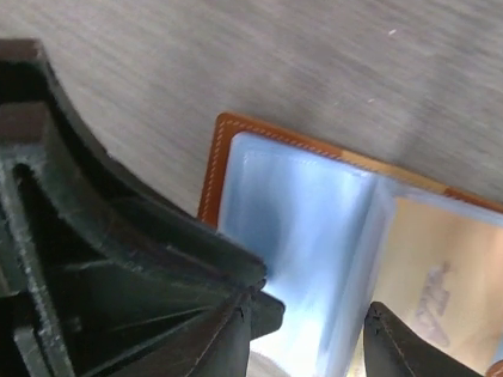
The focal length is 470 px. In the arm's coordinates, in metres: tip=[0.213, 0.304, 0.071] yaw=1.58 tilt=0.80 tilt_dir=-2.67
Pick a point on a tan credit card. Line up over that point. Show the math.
Tan credit card: pixel (453, 271)
Going straight down, the gripper lands at: (357, 277)
Offset right in the image ≈ 0.038 m
Offset up in the image ≈ 0.006 m
Image right, in the arm's axes = (cos(yaw), sin(yaw)) = (cos(1.58), sin(1.58)) = (-0.009, 1.000)
Image up, in the arm's axes = (-sin(yaw), cos(yaw)) = (-1.000, -0.009)
Move = offset right × image right + offset up × image up = 0.038 × (-0.009, 1.000) + 0.006 × (-1.000, -0.009) = (-0.006, 0.038) m
Target = tip + move = (0.213, 0.304) + (-0.006, 0.038) = (0.207, 0.342) m
Distance to move = √((-0.006)² + 0.038²) = 0.038 m
Lined up before the move (within 0.02 m)? 0.038 ≥ 0.02, so no
